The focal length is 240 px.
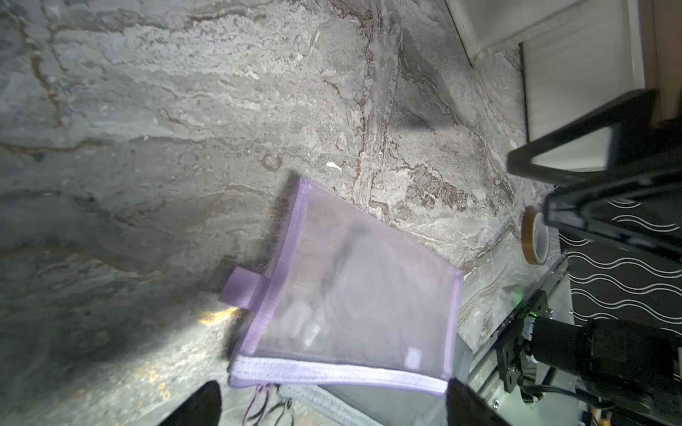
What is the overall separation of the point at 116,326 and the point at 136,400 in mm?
42

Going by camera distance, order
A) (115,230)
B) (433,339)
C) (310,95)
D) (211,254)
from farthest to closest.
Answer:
1. (433,339)
2. (310,95)
3. (211,254)
4. (115,230)

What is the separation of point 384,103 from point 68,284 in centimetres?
21.7

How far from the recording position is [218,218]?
136 mm

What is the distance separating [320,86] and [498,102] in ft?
0.891

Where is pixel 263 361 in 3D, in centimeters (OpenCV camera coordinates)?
(-4.6, 9.5, 15.2)

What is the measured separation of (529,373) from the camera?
0.376 meters

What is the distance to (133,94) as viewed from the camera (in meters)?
0.111

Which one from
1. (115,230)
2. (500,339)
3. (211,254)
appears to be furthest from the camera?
(500,339)

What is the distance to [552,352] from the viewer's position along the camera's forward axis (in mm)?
342

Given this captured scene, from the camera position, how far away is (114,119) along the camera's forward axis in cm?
10.8

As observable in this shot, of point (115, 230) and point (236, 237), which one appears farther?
point (236, 237)

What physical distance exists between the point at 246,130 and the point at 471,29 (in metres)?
0.270

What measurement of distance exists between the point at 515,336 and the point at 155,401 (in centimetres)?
45.0

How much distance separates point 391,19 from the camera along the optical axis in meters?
0.196

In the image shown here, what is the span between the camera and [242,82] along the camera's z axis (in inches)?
5.36

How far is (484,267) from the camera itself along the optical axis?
324 mm

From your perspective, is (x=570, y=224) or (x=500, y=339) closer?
(x=570, y=224)

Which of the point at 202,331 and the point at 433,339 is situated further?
the point at 433,339

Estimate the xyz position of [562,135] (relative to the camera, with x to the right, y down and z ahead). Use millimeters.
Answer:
(159, -44, 167)

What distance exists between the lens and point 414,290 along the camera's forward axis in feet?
0.794

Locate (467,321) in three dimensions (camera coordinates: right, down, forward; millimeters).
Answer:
(172, 147, 312)

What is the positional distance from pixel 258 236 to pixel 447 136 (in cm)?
21.7
